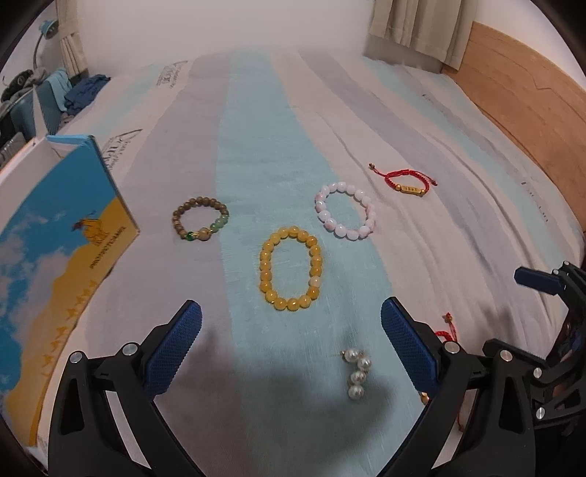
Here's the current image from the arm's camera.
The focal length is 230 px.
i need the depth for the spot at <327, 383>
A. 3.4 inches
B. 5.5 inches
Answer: B
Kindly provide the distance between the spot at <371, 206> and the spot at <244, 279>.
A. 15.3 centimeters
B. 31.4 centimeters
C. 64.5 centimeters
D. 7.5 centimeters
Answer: A
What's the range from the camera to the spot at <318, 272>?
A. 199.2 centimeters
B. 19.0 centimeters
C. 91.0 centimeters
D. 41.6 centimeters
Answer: B
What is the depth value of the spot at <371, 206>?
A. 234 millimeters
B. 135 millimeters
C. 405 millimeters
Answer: A
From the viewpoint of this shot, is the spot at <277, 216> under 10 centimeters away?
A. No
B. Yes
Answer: A
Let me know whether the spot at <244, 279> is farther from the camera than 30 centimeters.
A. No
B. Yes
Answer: A
